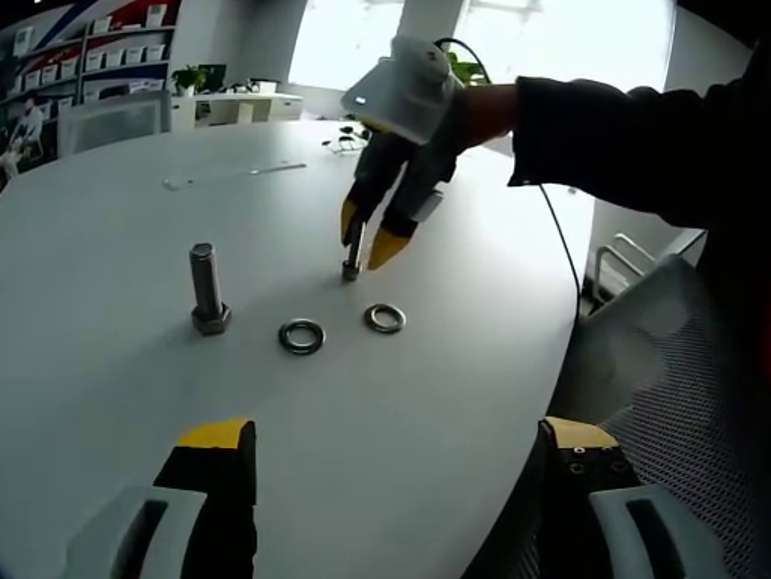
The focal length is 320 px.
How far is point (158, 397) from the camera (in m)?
0.160
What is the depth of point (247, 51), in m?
3.810
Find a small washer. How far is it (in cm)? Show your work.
Pixel: (388, 328)
Endpoints: (364, 318), (405, 318)
Apparent size = 405 − 364 = 41 px
True size ≈ 3.7 cm
Depth = focal length × true size ÷ apparent size = 320 × 3.7 ÷ 41 = 28.9 cm
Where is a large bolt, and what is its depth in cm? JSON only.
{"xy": [211, 316], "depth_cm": 21.5}
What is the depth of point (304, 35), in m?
3.280
